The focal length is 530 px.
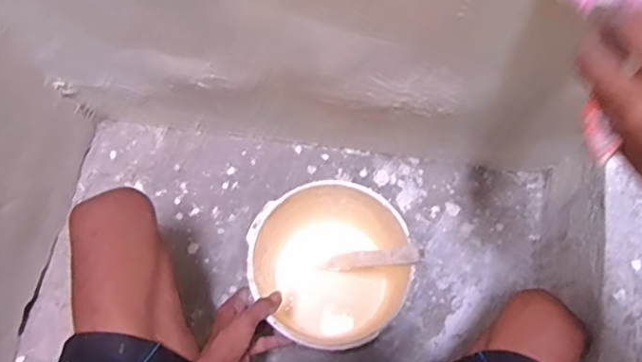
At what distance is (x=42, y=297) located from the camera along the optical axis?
0.865 metres

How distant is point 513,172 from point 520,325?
0.338 meters

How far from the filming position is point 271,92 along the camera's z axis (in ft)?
2.406

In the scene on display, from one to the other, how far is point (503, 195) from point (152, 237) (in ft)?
1.850

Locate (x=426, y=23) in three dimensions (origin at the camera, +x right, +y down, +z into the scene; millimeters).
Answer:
(107, -160, 538)

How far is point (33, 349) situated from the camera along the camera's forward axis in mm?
851

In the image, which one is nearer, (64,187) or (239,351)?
(239,351)

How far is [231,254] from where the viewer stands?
0.880 meters

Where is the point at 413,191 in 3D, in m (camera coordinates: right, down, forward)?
(0.156, 0.018, 0.892)

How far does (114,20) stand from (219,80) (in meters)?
0.150

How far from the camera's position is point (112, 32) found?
65.2 cm

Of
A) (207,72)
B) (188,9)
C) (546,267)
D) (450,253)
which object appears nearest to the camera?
(188,9)

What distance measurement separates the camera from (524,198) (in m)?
0.871

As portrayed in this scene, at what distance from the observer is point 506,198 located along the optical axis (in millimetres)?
881

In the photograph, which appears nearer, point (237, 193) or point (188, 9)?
point (188, 9)

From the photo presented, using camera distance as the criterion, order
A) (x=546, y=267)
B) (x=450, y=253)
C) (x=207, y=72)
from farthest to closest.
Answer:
(x=450, y=253)
(x=546, y=267)
(x=207, y=72)

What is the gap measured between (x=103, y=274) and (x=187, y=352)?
0.130 meters

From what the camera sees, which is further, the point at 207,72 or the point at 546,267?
the point at 546,267

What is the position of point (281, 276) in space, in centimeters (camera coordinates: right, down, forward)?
(-6.2, 14.9, 83.5)

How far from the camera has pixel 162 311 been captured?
24.11 inches

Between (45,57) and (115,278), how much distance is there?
333 mm

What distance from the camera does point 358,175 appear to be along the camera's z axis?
2.964ft

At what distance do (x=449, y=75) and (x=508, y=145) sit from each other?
10.30 inches
